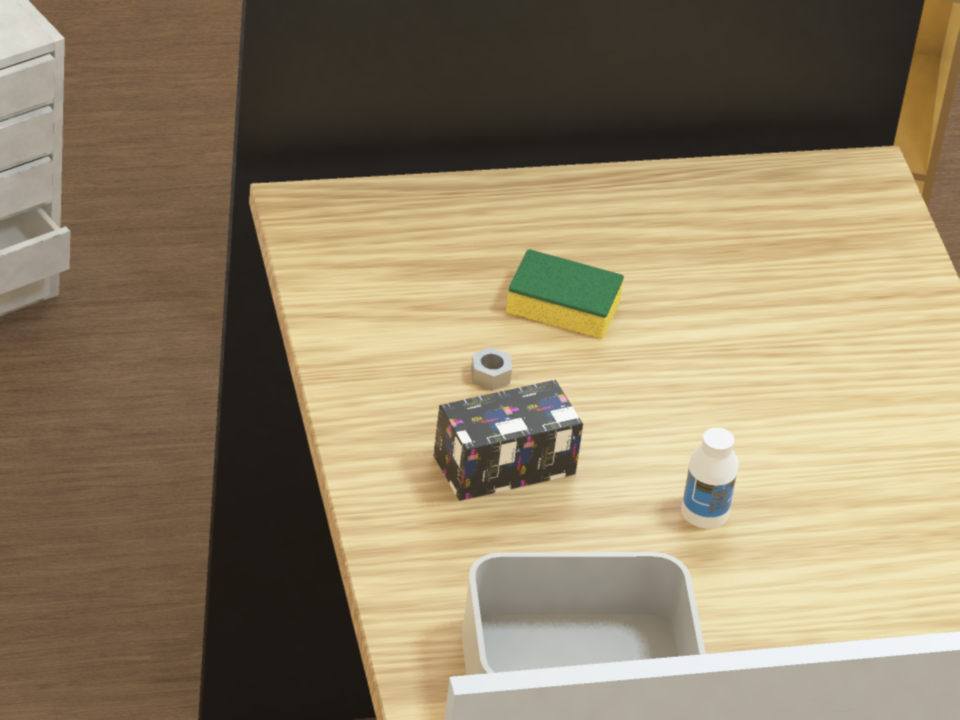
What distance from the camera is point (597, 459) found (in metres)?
3.66

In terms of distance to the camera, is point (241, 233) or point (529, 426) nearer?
point (529, 426)

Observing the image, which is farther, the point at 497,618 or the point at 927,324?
the point at 927,324

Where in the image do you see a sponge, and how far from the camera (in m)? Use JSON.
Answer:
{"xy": [564, 293], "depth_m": 3.792}

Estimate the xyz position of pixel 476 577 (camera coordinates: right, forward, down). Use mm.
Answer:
(-3, 3428, 203)

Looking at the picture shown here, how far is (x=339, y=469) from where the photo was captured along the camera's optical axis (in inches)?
142.39

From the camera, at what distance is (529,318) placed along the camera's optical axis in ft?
12.49

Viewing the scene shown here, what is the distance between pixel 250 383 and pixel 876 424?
0.80 m

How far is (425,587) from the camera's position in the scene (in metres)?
3.51

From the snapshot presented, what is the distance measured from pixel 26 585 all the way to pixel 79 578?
0.227 feet

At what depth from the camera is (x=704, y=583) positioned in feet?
11.63

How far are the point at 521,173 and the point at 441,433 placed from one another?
47.7cm

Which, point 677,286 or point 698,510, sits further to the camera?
point 677,286

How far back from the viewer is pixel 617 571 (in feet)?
11.35

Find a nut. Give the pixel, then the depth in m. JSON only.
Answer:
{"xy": [488, 363], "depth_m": 3.743}

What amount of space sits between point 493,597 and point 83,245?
1.90m

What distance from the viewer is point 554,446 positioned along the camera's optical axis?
11.813 feet

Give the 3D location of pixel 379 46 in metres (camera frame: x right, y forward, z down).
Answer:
(-0.107, 3.892, -0.332)

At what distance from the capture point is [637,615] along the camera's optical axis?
350.1cm
